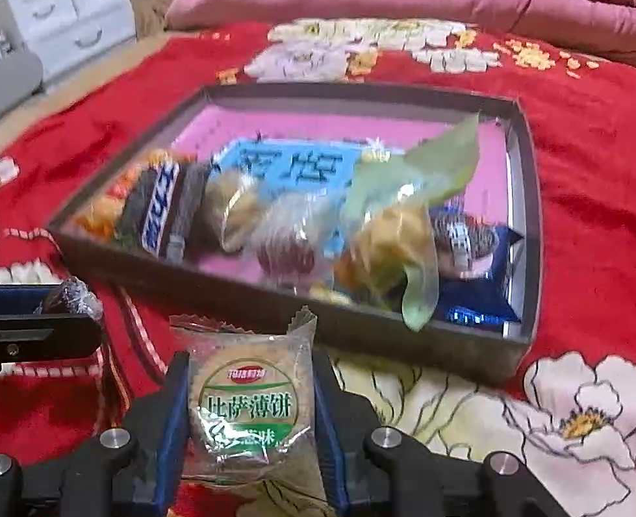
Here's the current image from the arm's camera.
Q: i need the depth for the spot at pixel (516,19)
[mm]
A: around 502 mm
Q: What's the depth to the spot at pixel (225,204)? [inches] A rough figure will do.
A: around 9 in
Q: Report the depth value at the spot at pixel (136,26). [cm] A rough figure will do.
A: around 143 cm
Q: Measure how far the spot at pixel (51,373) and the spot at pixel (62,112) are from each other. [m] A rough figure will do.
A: around 0.45 m
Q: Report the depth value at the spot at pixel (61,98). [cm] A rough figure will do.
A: around 60 cm
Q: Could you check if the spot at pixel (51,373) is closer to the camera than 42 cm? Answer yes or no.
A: yes
